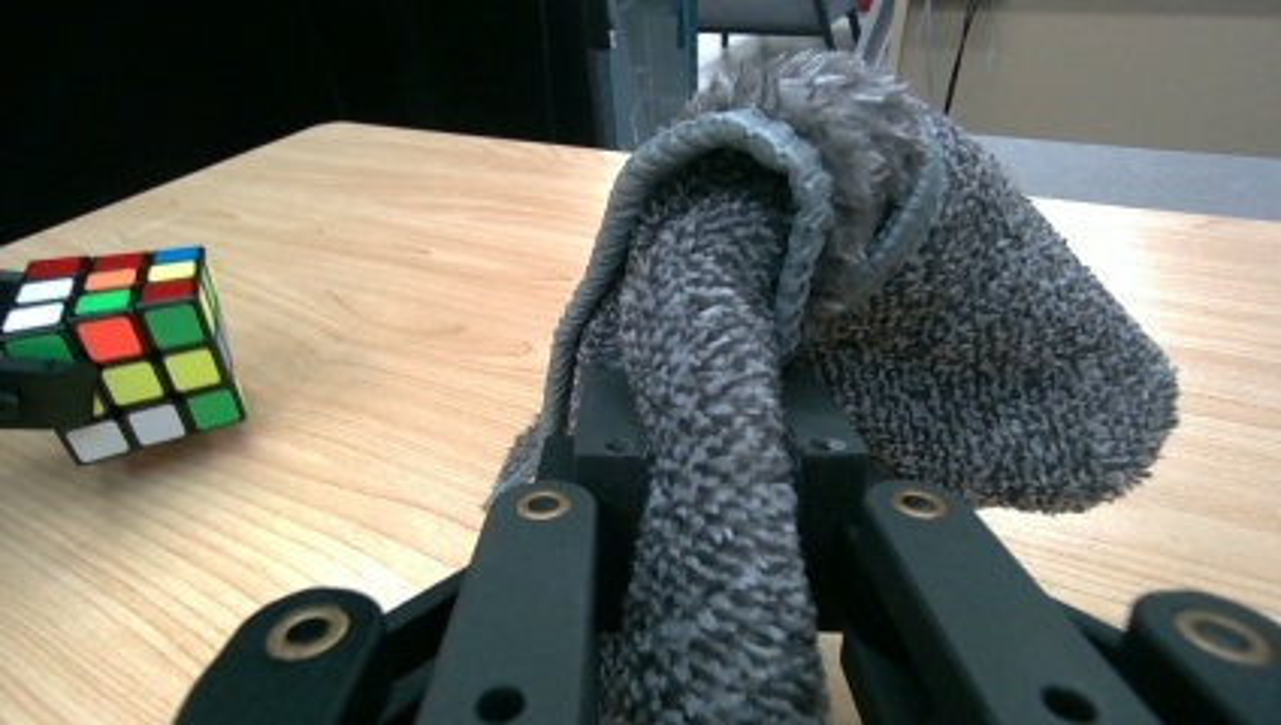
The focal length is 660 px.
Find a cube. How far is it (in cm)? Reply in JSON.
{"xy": [119, 309], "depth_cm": 22.5}
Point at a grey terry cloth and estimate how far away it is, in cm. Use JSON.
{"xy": [826, 237], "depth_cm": 8.6}
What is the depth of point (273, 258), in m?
0.407
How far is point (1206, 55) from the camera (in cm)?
115.4
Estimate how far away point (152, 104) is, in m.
1.070
